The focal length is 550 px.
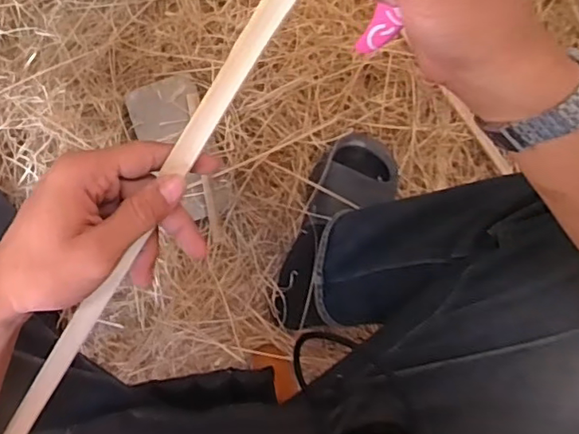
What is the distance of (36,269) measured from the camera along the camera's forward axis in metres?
0.279

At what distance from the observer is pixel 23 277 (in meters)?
0.280

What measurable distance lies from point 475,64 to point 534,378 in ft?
0.823

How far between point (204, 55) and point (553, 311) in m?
0.540

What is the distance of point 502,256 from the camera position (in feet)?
1.502

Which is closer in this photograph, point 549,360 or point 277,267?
point 549,360

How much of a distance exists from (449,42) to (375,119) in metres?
0.572

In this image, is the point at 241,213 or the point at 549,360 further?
the point at 241,213

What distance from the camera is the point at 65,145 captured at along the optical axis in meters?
0.734

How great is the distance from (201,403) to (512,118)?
0.459m

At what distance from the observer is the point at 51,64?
72.4 cm

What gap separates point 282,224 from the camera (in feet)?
2.745

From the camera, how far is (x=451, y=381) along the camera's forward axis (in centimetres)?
47.0

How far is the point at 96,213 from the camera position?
29.5 cm

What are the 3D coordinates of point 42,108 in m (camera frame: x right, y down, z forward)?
(-0.344, -0.149, 0.691)

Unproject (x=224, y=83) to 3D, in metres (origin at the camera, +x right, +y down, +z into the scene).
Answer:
(-0.038, -0.075, 0.298)

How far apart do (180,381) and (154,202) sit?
38.1cm

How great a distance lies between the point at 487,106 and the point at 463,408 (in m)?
0.253

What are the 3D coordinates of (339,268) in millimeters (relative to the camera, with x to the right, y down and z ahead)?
(50, 59, 706)

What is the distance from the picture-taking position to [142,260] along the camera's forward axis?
328 mm
